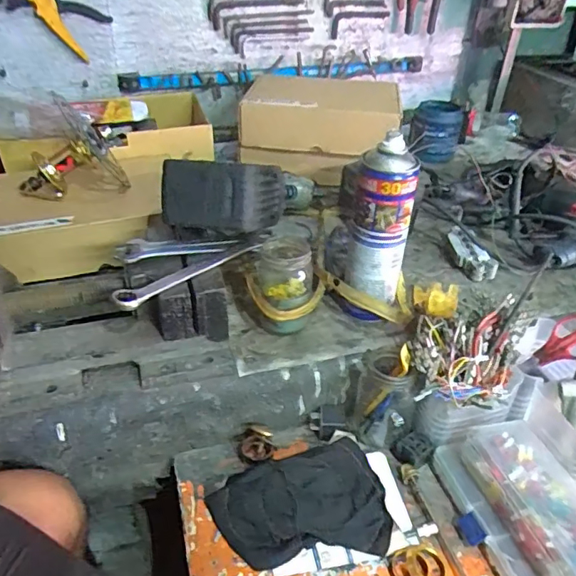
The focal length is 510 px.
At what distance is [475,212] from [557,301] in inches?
8.83

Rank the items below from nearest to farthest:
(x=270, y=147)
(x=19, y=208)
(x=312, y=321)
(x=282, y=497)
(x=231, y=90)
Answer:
(x=282, y=497)
(x=312, y=321)
(x=19, y=208)
(x=270, y=147)
(x=231, y=90)

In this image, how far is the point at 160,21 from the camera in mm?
946

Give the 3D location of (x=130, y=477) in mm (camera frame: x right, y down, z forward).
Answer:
(-171, 206, 559)

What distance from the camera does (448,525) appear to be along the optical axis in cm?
50.3

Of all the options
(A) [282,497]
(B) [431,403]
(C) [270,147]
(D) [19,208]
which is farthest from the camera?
(C) [270,147]

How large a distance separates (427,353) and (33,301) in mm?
413

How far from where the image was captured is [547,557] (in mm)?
440

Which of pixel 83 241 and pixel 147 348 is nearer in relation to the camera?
pixel 147 348

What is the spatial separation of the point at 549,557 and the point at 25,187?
0.754 m

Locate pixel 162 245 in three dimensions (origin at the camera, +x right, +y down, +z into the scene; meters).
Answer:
(-0.136, -0.046, 0.557)

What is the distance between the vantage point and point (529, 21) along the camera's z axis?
3.340 feet

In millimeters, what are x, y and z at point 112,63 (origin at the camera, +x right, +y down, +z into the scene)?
(-325, -416, 950)

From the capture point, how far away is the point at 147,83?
969 millimetres

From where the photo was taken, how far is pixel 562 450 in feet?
1.663

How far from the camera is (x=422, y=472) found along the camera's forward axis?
54.7 cm

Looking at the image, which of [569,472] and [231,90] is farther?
[231,90]

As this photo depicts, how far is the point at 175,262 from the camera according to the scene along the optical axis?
554 mm

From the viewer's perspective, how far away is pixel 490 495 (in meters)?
0.490

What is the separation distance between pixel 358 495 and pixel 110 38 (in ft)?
2.847

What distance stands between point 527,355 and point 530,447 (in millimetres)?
146

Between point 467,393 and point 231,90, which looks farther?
point 231,90

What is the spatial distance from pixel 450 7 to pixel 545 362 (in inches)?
32.82
